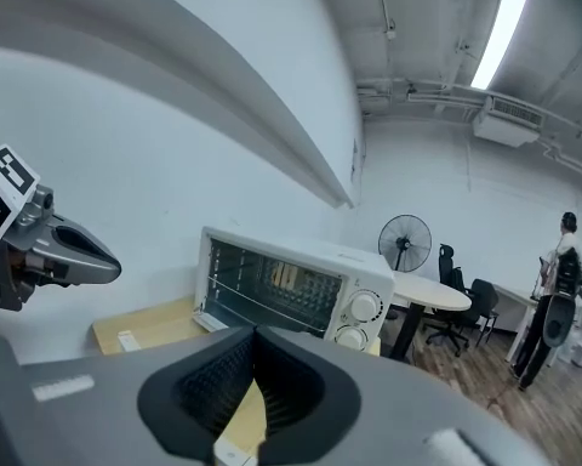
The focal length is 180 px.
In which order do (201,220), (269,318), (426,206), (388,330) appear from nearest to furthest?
1. (269,318)
2. (201,220)
3. (388,330)
4. (426,206)

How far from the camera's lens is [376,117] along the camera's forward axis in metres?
2.764

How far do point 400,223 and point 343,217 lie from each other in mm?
806

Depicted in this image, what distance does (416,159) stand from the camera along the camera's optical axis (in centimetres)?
253.3

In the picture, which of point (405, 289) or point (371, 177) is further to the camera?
point (371, 177)

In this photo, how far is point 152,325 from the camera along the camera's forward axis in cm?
35.7

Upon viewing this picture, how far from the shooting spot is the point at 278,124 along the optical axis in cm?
76.6

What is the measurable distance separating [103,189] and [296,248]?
44.9 centimetres

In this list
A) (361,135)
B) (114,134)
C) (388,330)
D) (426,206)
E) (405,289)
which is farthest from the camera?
(361,135)

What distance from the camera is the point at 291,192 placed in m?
1.155

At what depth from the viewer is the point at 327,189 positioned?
1895 mm

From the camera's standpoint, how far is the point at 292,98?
65.0cm

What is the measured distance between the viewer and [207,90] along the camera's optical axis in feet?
1.552

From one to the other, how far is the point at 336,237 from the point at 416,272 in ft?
4.184

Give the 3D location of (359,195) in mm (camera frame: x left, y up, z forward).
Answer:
(-1089, 582, 2875)

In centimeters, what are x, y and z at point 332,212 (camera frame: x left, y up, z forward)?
(-52.1, 24.8, 229.4)

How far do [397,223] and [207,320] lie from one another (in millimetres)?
2674

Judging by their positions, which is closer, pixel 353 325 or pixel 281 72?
pixel 353 325

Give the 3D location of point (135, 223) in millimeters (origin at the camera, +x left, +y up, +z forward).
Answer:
(392, 27, 365)

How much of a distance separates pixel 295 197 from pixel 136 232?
3.180 ft

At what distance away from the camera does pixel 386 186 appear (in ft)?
8.922

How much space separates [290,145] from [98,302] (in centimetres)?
108.1
